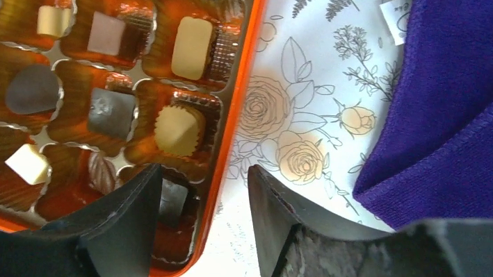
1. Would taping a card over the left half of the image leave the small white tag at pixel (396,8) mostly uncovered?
Yes.
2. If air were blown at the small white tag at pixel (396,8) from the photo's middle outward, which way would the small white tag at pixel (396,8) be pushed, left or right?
Right.
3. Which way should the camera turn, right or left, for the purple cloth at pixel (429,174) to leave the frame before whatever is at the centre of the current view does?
Left.
